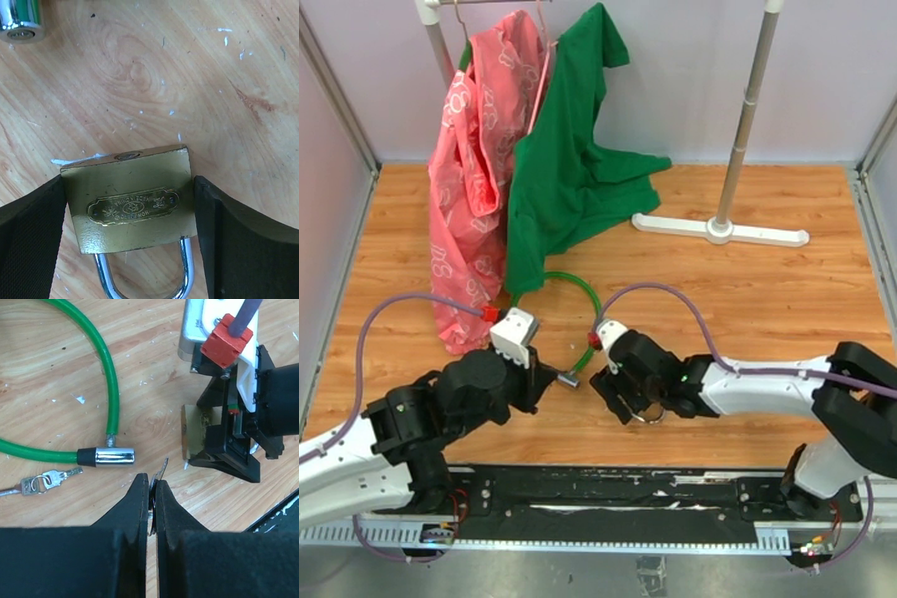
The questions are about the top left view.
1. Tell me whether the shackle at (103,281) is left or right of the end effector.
left
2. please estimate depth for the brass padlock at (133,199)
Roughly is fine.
about 14 centimetres
